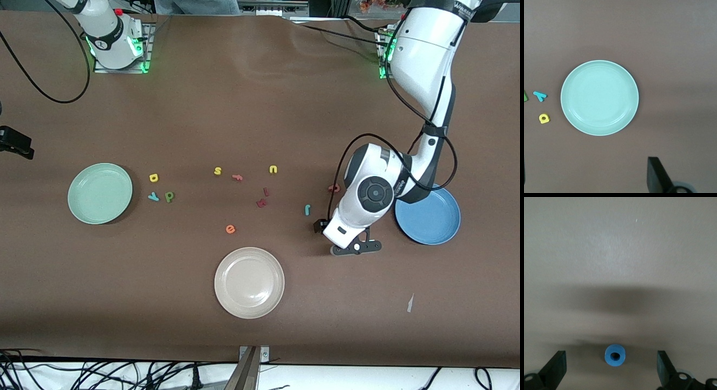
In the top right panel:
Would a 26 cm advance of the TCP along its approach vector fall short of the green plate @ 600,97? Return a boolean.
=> true
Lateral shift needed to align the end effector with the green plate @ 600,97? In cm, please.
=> 1.0 cm right
